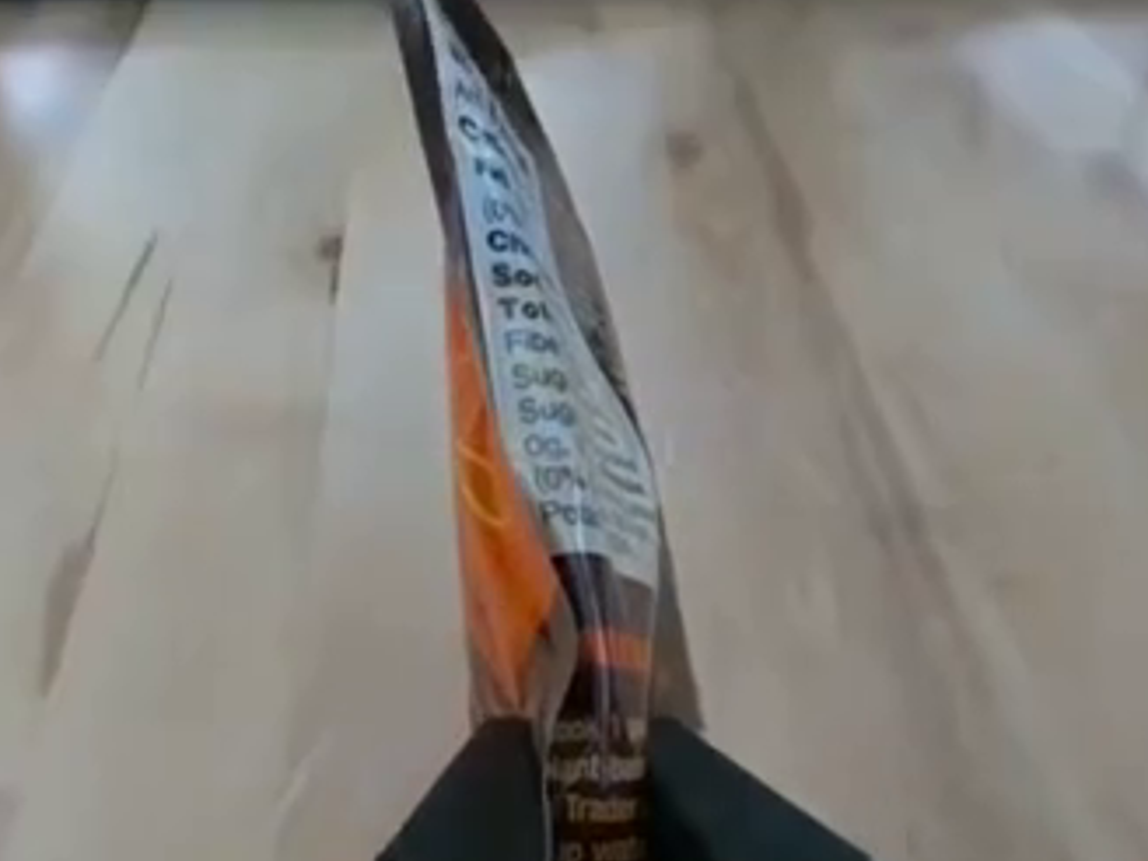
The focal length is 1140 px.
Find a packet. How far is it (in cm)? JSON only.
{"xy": [568, 561], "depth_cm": 9.9}
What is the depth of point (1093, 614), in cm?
21.1
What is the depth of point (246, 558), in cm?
22.8
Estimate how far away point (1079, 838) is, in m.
0.179
